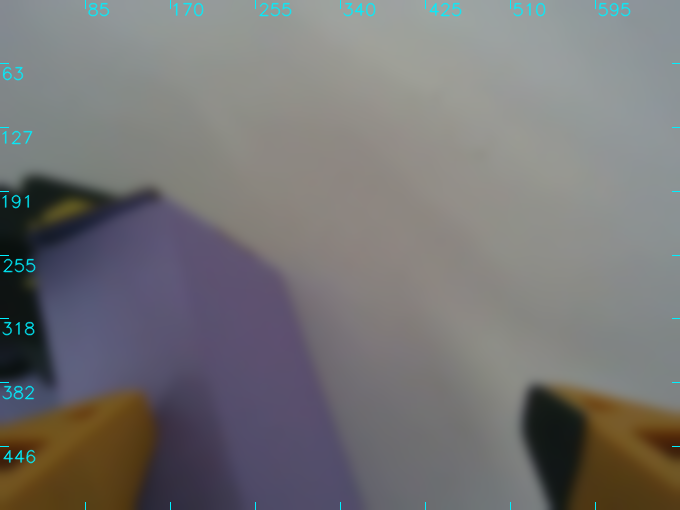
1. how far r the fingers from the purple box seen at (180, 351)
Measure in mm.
41 mm
